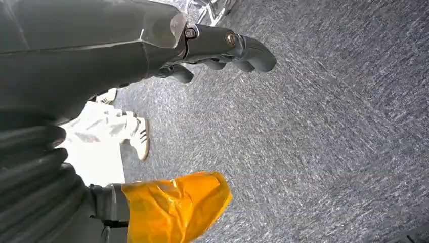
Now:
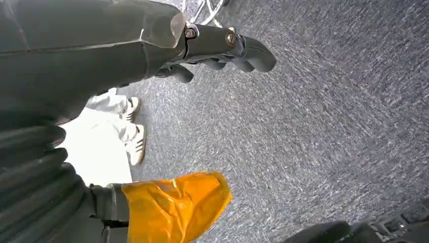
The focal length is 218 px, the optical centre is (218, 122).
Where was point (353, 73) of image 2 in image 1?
[356, 86]
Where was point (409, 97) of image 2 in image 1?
[414, 113]
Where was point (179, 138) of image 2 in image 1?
[176, 146]
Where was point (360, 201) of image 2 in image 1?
[363, 219]
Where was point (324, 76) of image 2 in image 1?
[325, 88]
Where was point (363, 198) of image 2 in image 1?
[366, 216]
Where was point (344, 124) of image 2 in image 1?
[347, 138]
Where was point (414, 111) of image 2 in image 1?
[419, 127]
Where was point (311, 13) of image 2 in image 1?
[313, 25]
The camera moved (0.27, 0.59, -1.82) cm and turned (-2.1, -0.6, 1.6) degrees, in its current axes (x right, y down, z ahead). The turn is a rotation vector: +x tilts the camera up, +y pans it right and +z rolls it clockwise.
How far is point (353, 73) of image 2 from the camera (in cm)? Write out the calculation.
In image 1: (356, 86)
Lens distortion: small
Without the rotation = (356, 86) rotated by (2.1, 0.6, -1.6) degrees = (359, 74)
Parallax in x = 359 - 353 = 6 px, too small to triangulate
Depth ≈ 55.6 cm
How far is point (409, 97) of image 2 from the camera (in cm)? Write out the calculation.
In image 1: (414, 113)
Lens distortion: small
Without the rotation = (414, 113) rotated by (2.1, 0.6, -1.6) degrees = (418, 99)
Parallax in x = 418 - 409 = 9 px, too small to triangulate
Depth ≈ 46.8 cm
